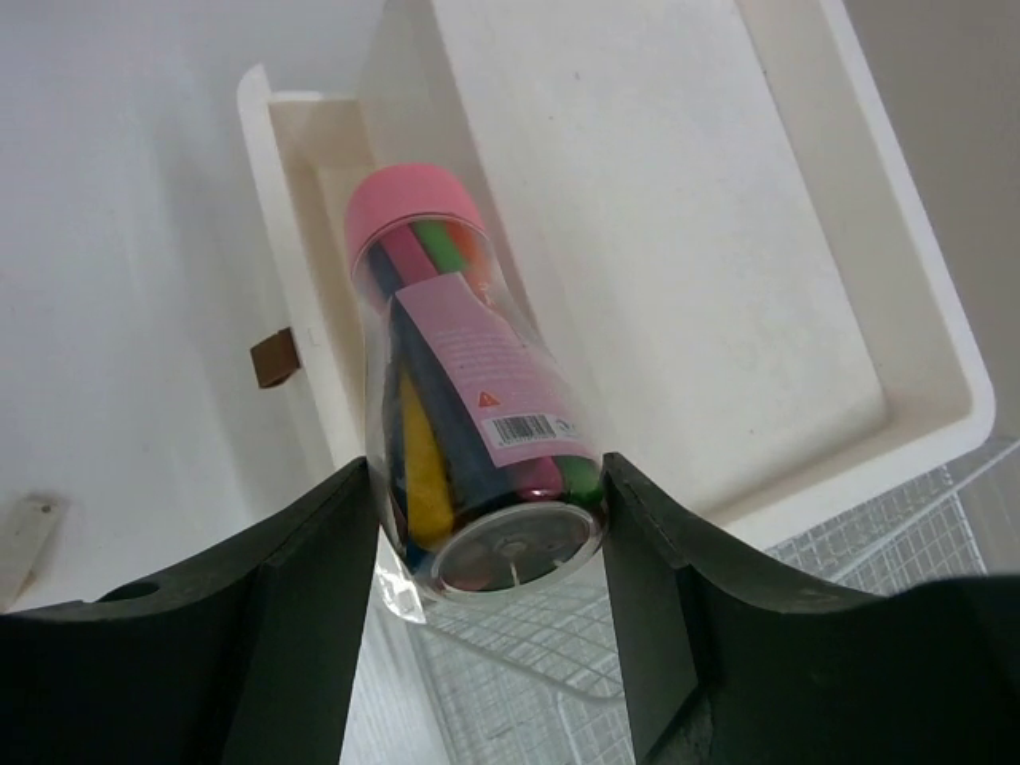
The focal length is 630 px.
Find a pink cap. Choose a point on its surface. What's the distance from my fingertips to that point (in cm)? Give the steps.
Where the fingertips would meet: at (490, 468), depth ≈ 14.9 cm
Pink cap: at (399, 192), depth ≈ 16.8 cm
Ahead = object depth - fingertip depth = 16.8 - 14.9 = 1.9 cm
Right of the fingertips ≈ -2.5 cm
Down from the fingertips ≈ -7.1 cm
Straight-line distance = √(ahead² + right² + down²) = √(1.9² + (-2.5)² + (-7.1)²) = 7.8 cm
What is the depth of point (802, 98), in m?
0.295
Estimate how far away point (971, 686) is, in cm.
3.3
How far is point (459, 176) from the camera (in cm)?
23.2
